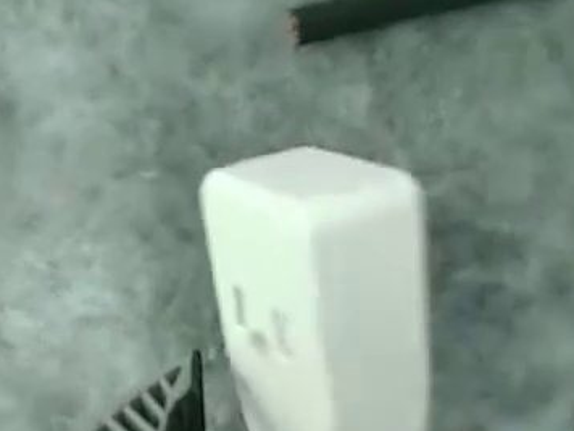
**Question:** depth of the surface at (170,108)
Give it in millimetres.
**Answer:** 108 millimetres

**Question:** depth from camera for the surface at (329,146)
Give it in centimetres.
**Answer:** 11.2 centimetres

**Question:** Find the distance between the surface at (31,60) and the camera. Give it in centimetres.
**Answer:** 10.5 centimetres

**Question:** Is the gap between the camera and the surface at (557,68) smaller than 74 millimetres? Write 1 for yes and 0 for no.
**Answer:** 0

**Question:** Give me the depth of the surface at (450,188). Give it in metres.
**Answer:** 0.115 metres

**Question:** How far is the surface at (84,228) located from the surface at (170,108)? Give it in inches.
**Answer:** 0.9 inches

